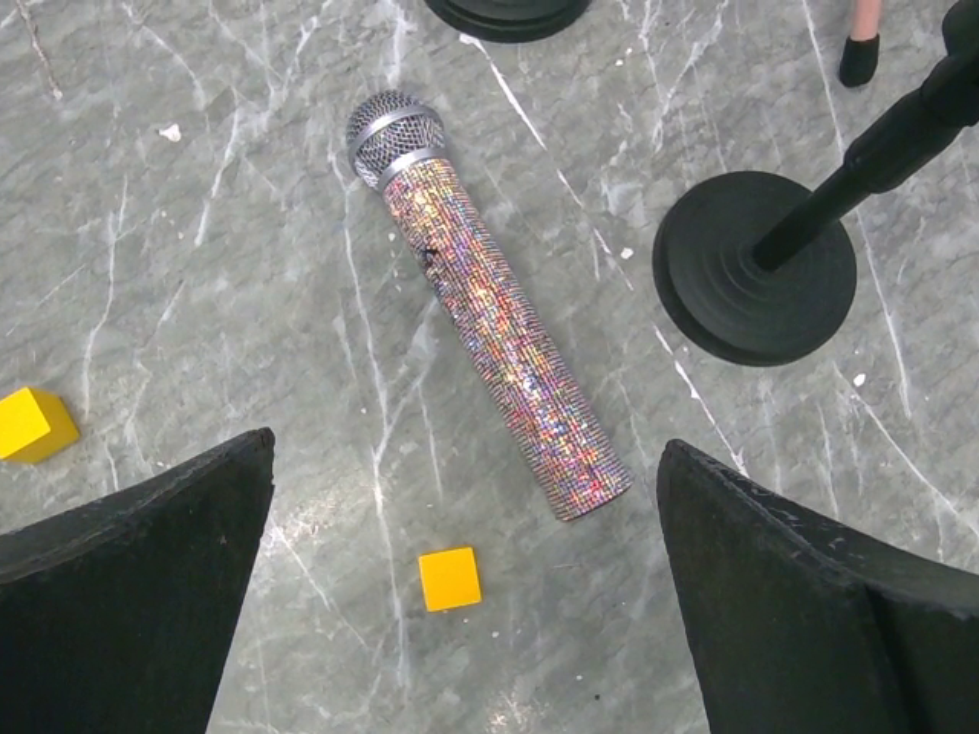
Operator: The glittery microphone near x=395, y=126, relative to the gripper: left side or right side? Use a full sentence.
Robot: The side of the gripper that the glittery microphone near x=395, y=126 is on is the left.
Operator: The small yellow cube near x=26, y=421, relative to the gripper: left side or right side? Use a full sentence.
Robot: The side of the gripper that the small yellow cube near x=26, y=421 is on is the left.
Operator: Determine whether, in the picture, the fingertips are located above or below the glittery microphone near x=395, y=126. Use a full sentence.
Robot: In the picture, the fingertips are below the glittery microphone near x=395, y=126.
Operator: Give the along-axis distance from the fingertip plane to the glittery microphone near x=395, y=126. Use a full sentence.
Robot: Measured along the approach axis, the fingertips are short of the glittery microphone near x=395, y=126 by 20.9cm.
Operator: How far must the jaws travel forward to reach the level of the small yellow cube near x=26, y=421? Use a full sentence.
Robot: Looking down the gripper's axis, the fingertips are behind the small yellow cube near x=26, y=421 by 8.8cm.
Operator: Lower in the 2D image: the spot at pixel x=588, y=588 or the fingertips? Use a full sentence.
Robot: The spot at pixel x=588, y=588 is lower in the 2D image.
